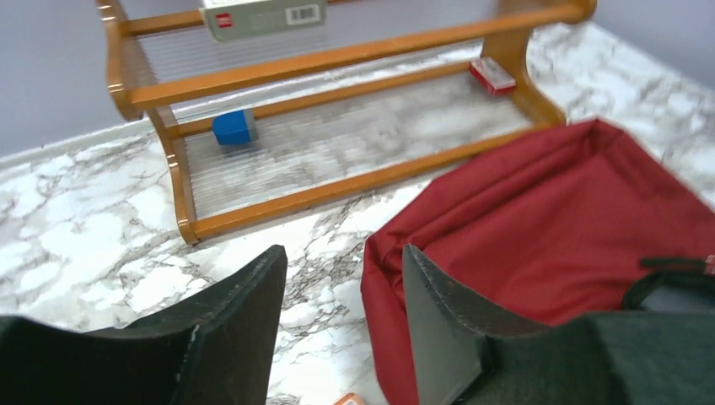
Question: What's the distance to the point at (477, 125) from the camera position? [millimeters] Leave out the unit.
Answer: 521

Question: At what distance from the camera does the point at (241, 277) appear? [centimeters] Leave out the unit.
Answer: 10.6

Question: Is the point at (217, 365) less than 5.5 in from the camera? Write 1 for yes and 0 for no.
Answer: 1

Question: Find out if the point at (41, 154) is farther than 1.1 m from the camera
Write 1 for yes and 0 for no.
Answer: 0

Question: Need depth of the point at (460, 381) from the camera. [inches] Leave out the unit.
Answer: 2.7

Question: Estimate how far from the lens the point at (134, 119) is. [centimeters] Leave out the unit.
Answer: 30.3

